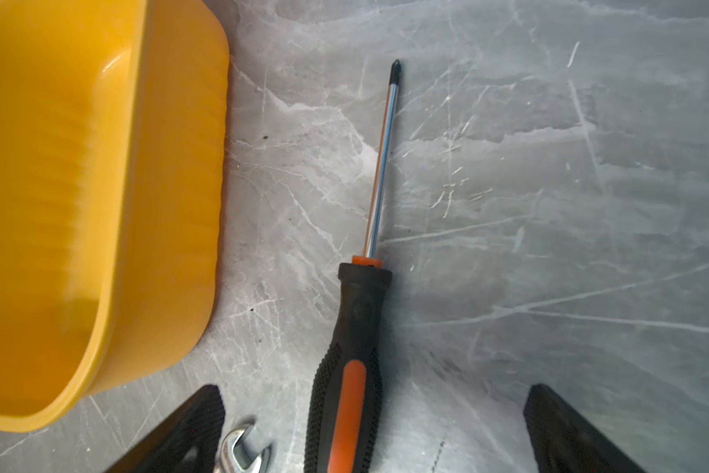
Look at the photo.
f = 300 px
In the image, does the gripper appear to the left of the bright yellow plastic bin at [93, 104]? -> No.
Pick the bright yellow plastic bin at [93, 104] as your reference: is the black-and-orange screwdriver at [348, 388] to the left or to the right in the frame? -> Right.
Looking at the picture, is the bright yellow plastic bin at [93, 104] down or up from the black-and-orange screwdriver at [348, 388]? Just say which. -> Up.
